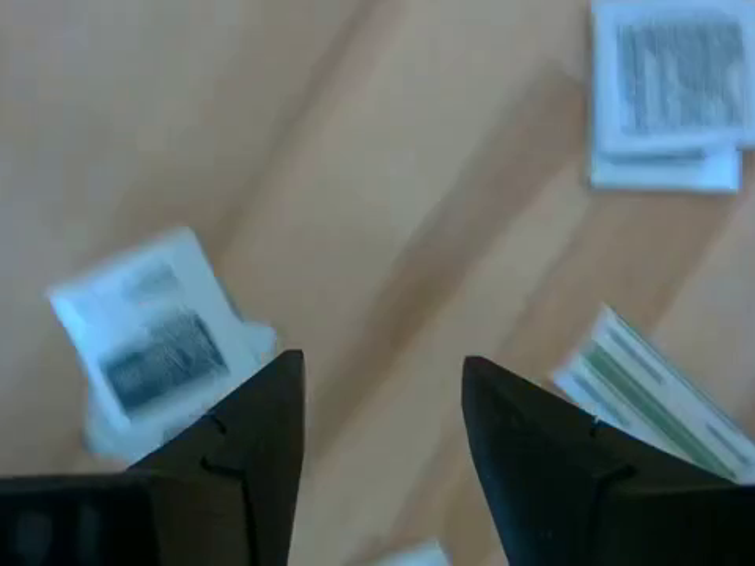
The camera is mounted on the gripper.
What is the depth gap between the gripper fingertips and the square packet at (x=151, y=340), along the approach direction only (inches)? 2.1 in
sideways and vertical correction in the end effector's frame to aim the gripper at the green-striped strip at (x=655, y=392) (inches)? 3.9 in to the right, then 1.6 in down
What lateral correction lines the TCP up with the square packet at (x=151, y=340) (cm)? 7.3 cm to the left
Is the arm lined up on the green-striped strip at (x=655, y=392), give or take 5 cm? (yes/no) no
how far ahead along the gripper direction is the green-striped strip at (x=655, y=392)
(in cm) 5.8 cm
